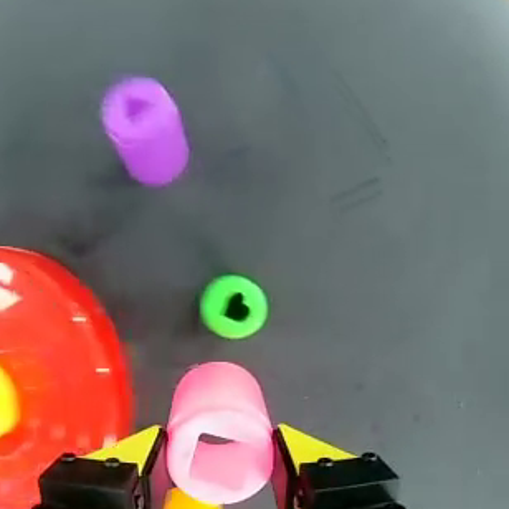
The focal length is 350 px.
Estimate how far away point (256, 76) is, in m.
0.188
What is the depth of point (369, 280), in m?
0.193
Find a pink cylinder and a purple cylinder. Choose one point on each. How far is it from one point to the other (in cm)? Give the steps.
Pink cylinder: at (220, 430), depth ≈ 10.2 cm
Purple cylinder: at (139, 109), depth ≈ 13.4 cm
Offset across the image ≈ 13.0 cm
Depth offset = 13.4 - 10.2 = 3.2 cm
Straight-line distance = √(offset across the image² + depth offset²) = √(13.0² + 3.2²) = 13.4 cm
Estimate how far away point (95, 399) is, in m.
0.167
